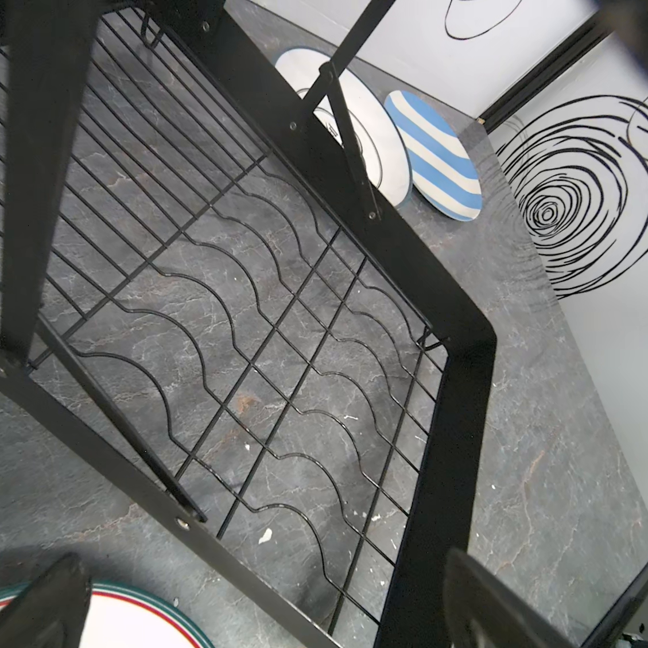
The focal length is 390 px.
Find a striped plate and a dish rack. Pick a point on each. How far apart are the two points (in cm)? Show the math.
Striped plate: pixel (445, 178), depth ≈ 55.2 cm
Dish rack: pixel (124, 225), depth ≈ 25.4 cm
Gap in the image plane ≈ 38.2 cm
Depth gap = 55.2 − 25.4 = 29.8 cm
Straight-line distance = √(gap in the image plane² + depth gap²) = √(38.2² + 29.8²) = 48.4 cm
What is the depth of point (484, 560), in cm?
34.8
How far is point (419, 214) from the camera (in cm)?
49.0
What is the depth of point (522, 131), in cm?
73.4
